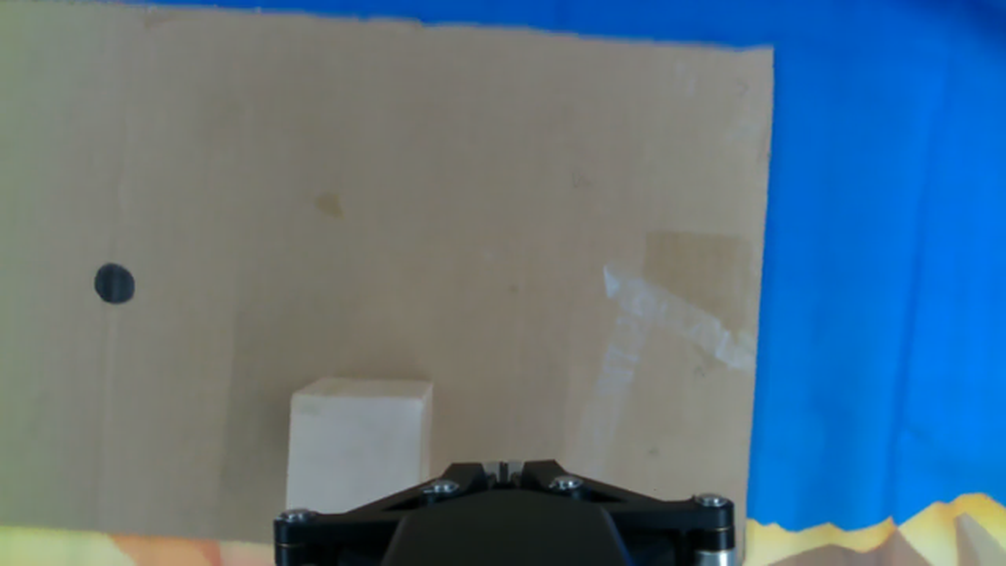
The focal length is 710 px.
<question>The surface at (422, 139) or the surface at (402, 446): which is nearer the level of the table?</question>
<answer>the surface at (422, 139)</answer>
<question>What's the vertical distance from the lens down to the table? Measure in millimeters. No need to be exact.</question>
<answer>about 392 millimeters</answer>
